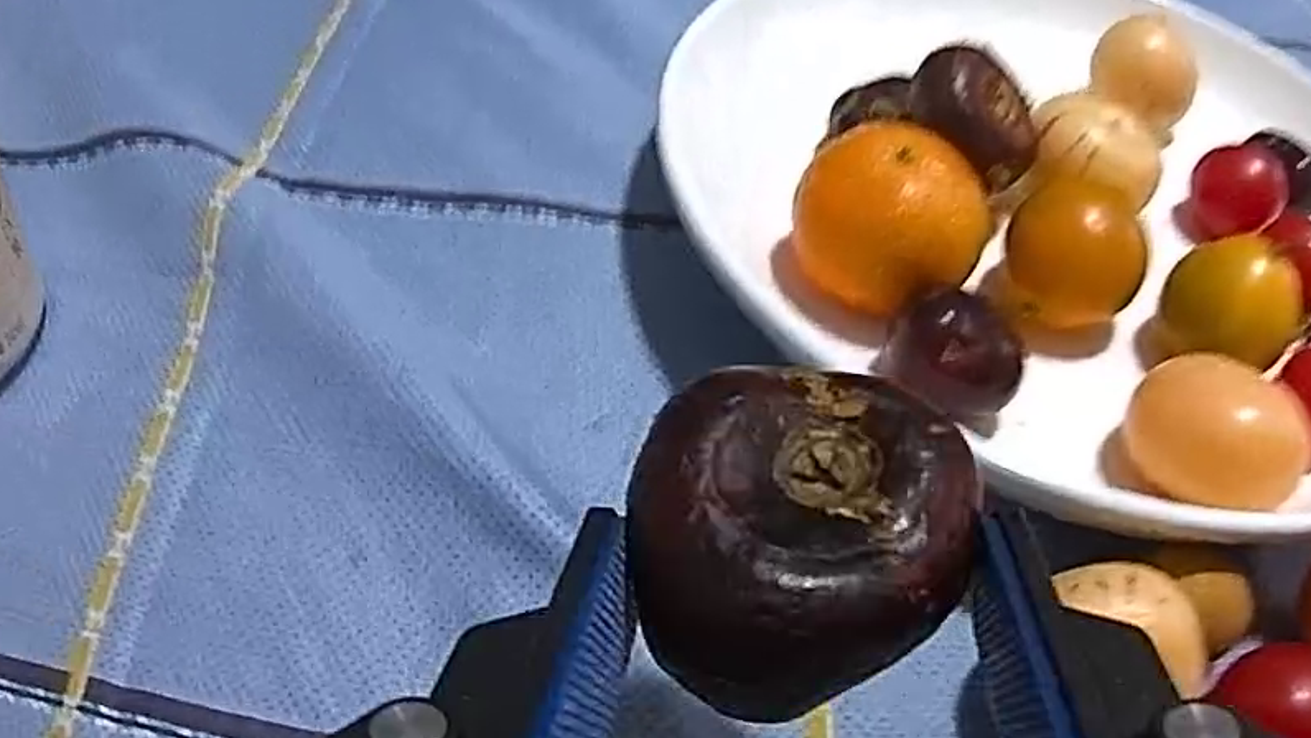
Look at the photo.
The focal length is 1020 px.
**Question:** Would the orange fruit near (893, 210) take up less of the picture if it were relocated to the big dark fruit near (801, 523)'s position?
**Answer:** No

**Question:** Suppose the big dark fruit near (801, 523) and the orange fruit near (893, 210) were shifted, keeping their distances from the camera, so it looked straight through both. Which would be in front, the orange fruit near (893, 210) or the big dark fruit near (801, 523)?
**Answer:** The big dark fruit

